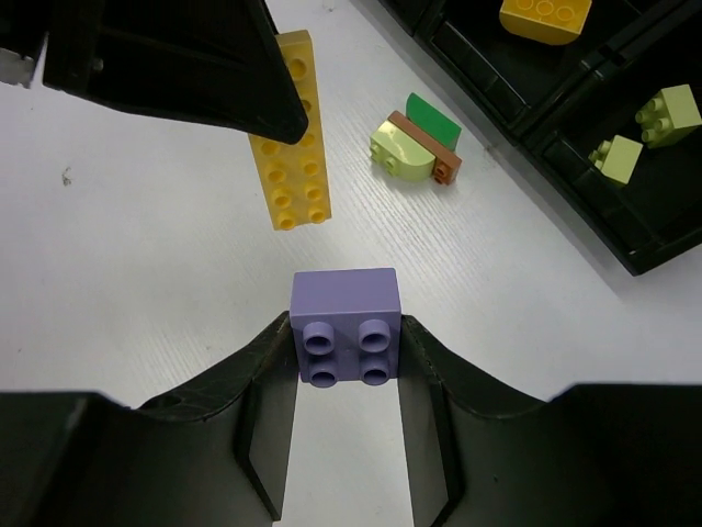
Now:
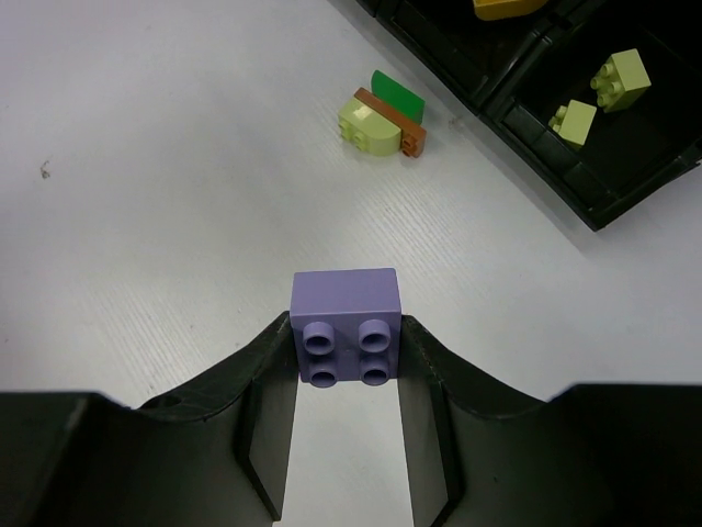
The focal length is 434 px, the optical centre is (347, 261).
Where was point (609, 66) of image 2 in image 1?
[658, 101]
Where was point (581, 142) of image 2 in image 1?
[625, 180]
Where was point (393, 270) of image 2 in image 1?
moved
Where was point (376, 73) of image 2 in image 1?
[412, 95]
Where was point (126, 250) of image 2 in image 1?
[145, 265]
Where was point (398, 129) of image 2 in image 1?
[432, 156]
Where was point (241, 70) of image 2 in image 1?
hidden
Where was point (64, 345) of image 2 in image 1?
[77, 359]
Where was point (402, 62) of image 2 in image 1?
[437, 83]
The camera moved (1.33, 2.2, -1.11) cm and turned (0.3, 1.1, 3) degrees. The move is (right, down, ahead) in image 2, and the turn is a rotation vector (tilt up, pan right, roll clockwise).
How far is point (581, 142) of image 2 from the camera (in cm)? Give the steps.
Same point in image 1: (625, 180)
Lens distortion: small
Without the rotation = (625, 180) rotated by (-0.3, -1.1, -3) degrees = (609, 169)
Disparity in x = 609 - 581 = 28 px
Pixels from centre = 609 - 347 = 262 px
Depth = (focal length * move right - pixels from centre * move ahead) / disparity = (434 * 1.33 - 262 * (-1.11)) / 28 = (577.22 - (-290.82)) / 28 = 868.04 / 28 = 31.0 cm
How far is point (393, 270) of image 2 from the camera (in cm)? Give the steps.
Same point in image 1: it moved, so can't triangulate
Depth ≈ 13.7 cm
